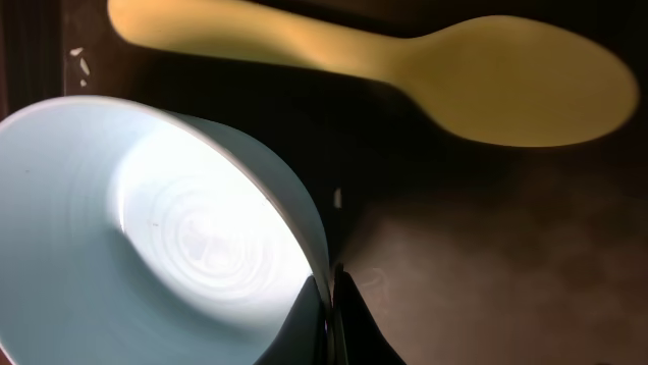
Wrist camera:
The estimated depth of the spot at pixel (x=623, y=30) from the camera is 8.8 cm.
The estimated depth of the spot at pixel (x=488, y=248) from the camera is 11.2 cm.
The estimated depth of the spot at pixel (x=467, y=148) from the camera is 10.5 cm.
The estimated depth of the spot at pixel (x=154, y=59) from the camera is 12.1 cm.
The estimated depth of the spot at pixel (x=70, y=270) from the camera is 13.0 cm.
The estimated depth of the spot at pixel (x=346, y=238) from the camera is 12.3 cm.
